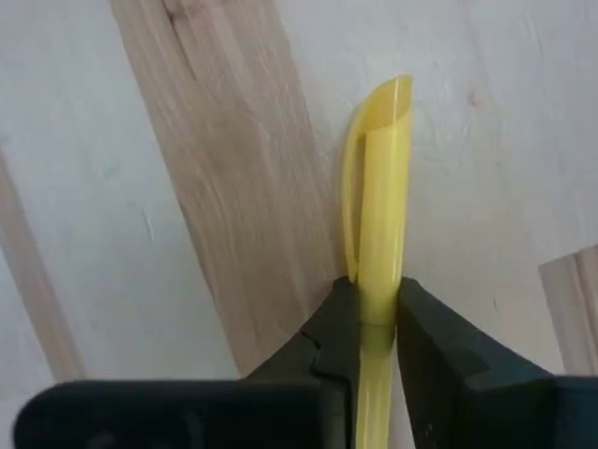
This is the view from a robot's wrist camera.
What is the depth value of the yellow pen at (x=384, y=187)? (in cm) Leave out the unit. 9.4
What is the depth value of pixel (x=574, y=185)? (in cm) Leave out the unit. 10.6
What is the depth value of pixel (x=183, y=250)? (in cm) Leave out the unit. 10.5
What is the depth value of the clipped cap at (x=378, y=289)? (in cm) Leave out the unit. 9.3
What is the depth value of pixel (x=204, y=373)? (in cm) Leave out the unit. 10.7
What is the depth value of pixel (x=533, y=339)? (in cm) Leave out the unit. 10.9
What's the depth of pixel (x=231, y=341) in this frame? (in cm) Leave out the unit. 10.6
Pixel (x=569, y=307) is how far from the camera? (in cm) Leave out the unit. 10.9
